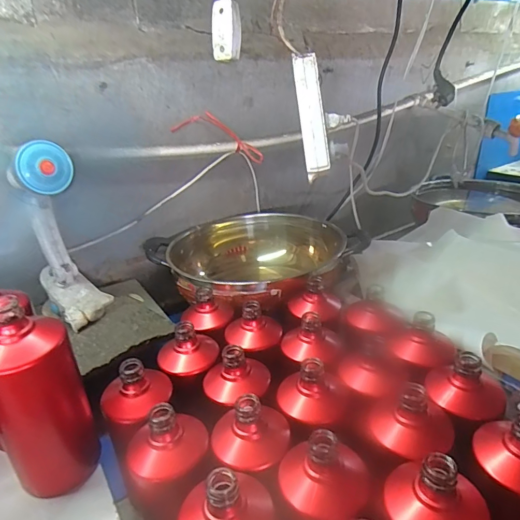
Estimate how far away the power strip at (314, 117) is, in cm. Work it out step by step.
Opposite edges: (300, 54), (316, 177)
Real span ~ 17.6 cm
Span in the image = sqrt((316 - 300)**2 + (177 - 54)**2) = 124 px
Focal length ~ 410 px
Depth = focal length * real span / span in the image = 410 * 17.6 / 124 = 58.2 cm
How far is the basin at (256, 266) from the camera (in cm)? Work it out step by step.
Opposite edges: (143, 244), (368, 244)
Real span ~ 44.1 cm
Span in the image = 368 - 143 = 225 px
Depth = focal length * real span / span in the image = 410 * 44.1 / 225 = 80.4 cm
